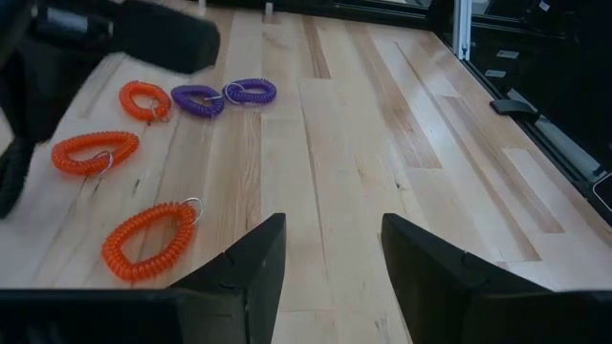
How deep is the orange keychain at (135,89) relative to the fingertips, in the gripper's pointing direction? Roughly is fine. 22 centimeters ahead.
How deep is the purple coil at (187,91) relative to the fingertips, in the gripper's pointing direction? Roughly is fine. 24 centimeters ahead.
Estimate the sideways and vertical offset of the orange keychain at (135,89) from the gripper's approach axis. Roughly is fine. The in-plane displacement from the gripper axis to the orange keychain at (135,89) amounts to 19 centimeters to the left and 3 centimeters up.
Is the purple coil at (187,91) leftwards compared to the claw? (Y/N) Y
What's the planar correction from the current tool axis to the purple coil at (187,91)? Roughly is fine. In the end effector's frame, pointing the fingers straight at the purple coil at (187,91) calls for a shift of 14 centimeters to the left and 3 centimeters up.
